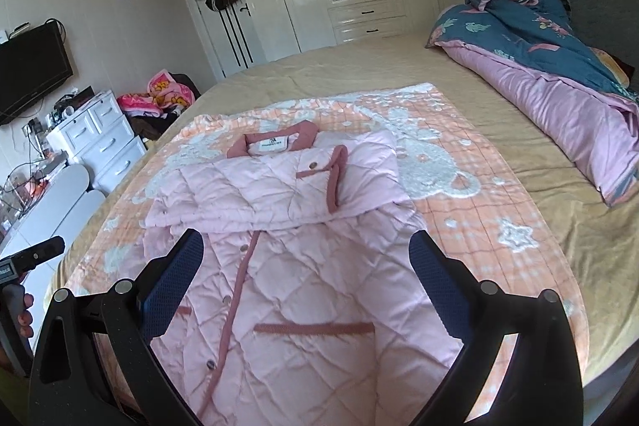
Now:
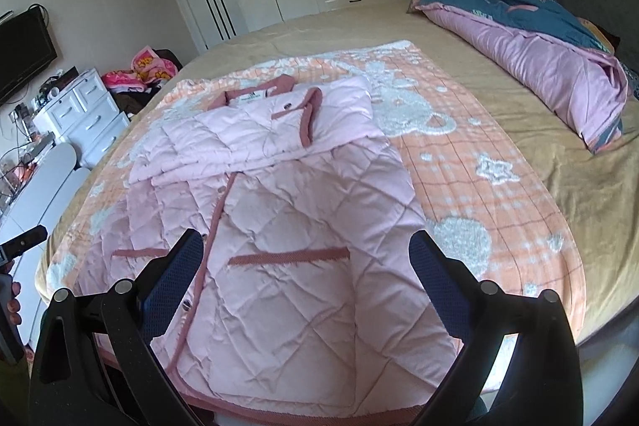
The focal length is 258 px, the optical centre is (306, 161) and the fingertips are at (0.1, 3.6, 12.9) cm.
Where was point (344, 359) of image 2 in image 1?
[365, 423]
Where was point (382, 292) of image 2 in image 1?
[403, 366]
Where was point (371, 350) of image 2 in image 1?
[390, 416]
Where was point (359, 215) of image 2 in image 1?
[385, 292]
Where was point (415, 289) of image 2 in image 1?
[434, 363]
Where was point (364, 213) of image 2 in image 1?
[391, 291]
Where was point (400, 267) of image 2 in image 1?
[422, 344]
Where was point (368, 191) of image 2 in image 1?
[395, 267]
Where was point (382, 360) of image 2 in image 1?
[398, 424]
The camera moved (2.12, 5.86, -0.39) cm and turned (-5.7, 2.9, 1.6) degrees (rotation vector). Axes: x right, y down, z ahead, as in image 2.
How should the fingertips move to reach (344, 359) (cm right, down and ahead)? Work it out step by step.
Match in image 1: (365, 423)
Lens distortion: too large to triangulate
Depth by eye ≈ 16.3 cm
Right of the camera ≈ 3.1 cm
Down from the camera ≈ 16.1 cm
From the fingertips = (right, down, depth) - fingertips = (3.1, 16.1, 16.3) - (0.1, 3.6, 12.9) = (3.0, 12.5, 3.4) cm
Would closing now pinch that exact spot? no
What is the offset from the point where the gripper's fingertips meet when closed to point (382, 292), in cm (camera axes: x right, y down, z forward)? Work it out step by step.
Match in image 1: (403, 366)
Lens distortion: too large to triangulate
Depth by eye ≈ 19.6 cm
Right of the camera ≈ 6.5 cm
Down from the camera ≈ 11.3 cm
From the fingertips = (right, down, depth) - fingertips = (6.5, 11.3, 19.6) - (0.1, 3.6, 12.9) = (6.4, 7.7, 6.7) cm
Would closing now pinch that exact spot? no
